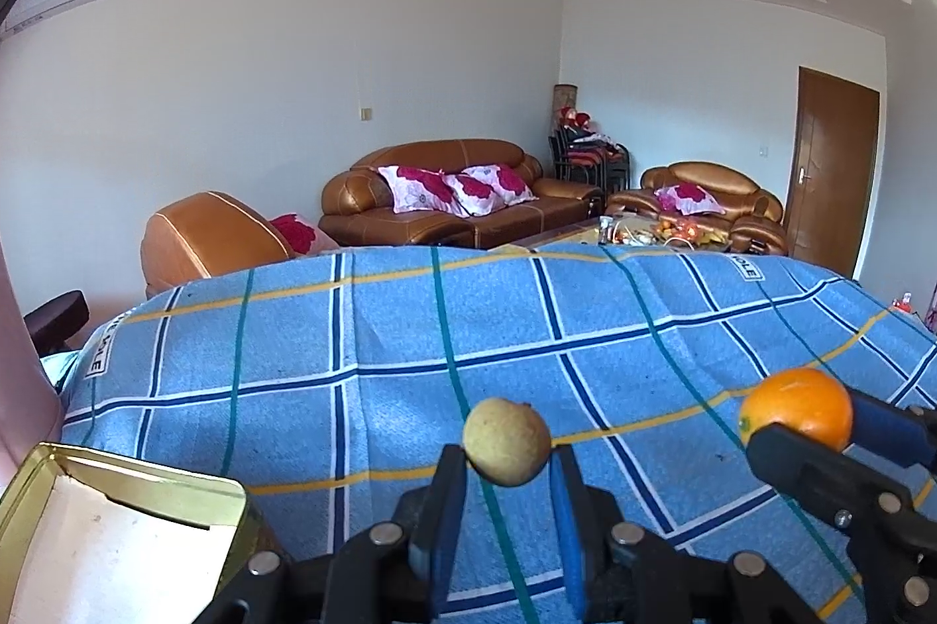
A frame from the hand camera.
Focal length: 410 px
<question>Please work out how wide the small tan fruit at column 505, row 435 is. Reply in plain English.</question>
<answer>The estimated width of the small tan fruit at column 505, row 435 is 1.0 inches.</answer>
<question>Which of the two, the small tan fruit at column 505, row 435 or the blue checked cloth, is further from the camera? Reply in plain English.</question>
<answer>Seen from the camera, of the small tan fruit at column 505, row 435 and the blue checked cloth the further one is the blue checked cloth.</answer>
